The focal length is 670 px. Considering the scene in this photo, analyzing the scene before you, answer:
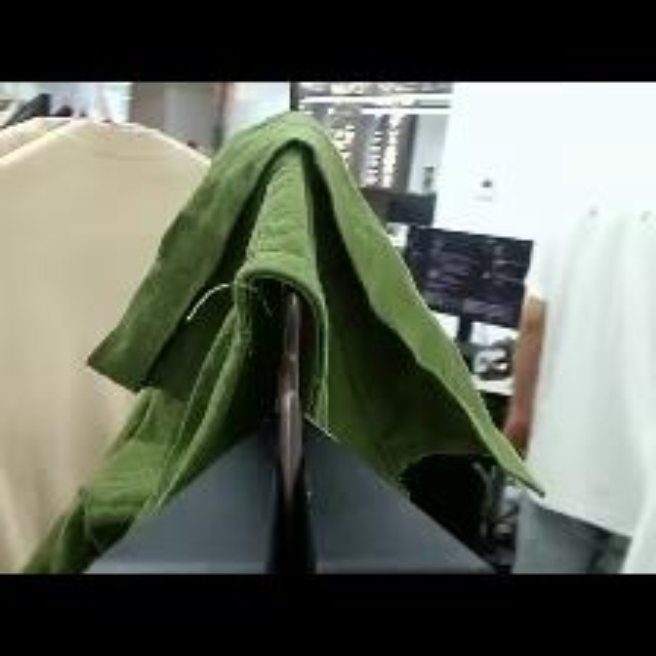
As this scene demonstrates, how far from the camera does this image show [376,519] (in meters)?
0.104

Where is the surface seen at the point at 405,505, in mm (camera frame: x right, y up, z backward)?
(20, -23, -108)

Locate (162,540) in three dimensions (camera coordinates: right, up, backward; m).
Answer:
(-0.019, -0.028, -0.105)

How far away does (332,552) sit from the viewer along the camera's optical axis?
0.320 feet

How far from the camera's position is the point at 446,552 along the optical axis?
96 mm

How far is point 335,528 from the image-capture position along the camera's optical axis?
4.06 inches

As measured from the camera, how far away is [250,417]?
156 mm

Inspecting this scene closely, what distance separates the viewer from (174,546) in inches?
4.05

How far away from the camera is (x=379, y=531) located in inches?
3.98

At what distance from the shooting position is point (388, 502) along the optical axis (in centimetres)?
11.0

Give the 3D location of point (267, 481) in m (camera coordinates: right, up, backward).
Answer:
(-0.003, -0.022, -0.124)

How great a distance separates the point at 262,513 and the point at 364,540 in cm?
2.1

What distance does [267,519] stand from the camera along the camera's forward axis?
0.365 feet
